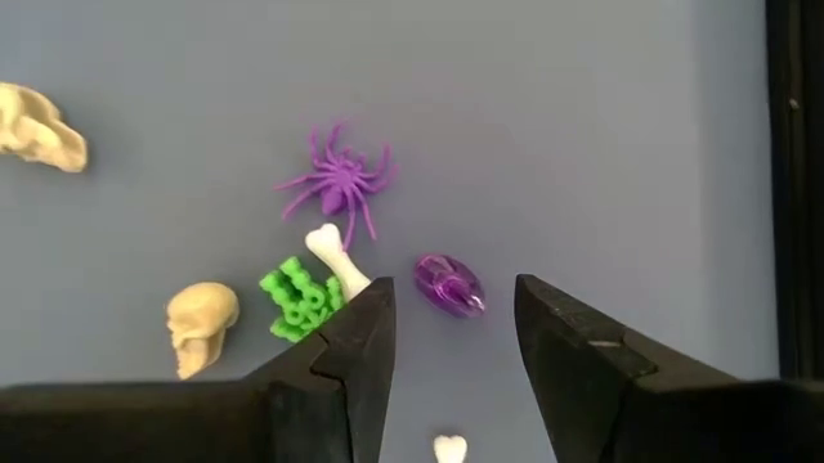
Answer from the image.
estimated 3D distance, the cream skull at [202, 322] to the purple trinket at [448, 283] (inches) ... 3
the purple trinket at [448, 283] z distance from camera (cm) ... 13
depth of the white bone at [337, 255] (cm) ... 12
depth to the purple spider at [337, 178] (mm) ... 121
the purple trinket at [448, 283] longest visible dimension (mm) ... 24
